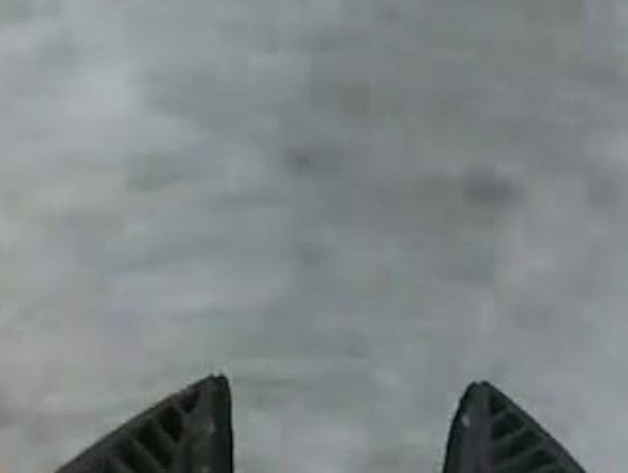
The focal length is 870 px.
> depth of the spot at (123, 133)
A: 17.6 centimetres
B: 10.3 centimetres
A
> Where along the depth axis is the spot at (586, 408), counting from the camera?
A: 12.4 centimetres
B: 8.1 centimetres
C: 19.1 centimetres
D: 29.3 centimetres
C
> Tell me how far into the scene the spot at (319, 373) sits, measured from the camera.
A: 43.4 centimetres
B: 18.5 centimetres
C: 28.3 centimetres
B
> If I'm looking through this camera, how far away is the spot at (275, 170)?
A: 12.2 centimetres
B: 26.4 centimetres
C: 17.9 centimetres
D: 8.3 centimetres
C
> Need depth of the spot at (396, 368) from the camera.
A: 9.1 centimetres
B: 18.6 centimetres
B
> Compute the depth of the spot at (214, 218) in camera coordinates.
A: 17.9 centimetres
B: 35.7 centimetres
A
> Estimate how far from the lens the spot at (362, 323) is.
A: 8.6 centimetres
B: 18.4 centimetres
C: 1.8 centimetres
D: 4.0 centimetres
B
> Let me check the distance from the spot at (396, 368) to the spot at (586, 408).
A: 4.2 centimetres
B: 9.2 centimetres
A
